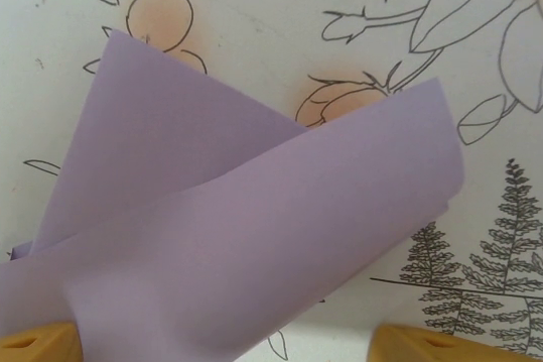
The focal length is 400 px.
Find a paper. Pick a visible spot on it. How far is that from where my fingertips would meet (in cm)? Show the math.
Where the fingertips would meet: at (230, 342), depth ≈ 9.4 cm
Paper: at (237, 249), depth ≈ 7.9 cm
Forward = object depth - fingertip depth = 7.9 - 9.4 = -1.5 cm
Right of the fingertips ≈ 0.1 cm
Down from the fingertips ≈ -2.4 cm
Total distance = sqrt(forward^2 + right^2 + down^2) = sqrt((-1.5)^2 + 0.1^2 + (-2.4)^2) = 2.8 cm
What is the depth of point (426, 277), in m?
0.084
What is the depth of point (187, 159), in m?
0.079
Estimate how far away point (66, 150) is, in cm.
8.2
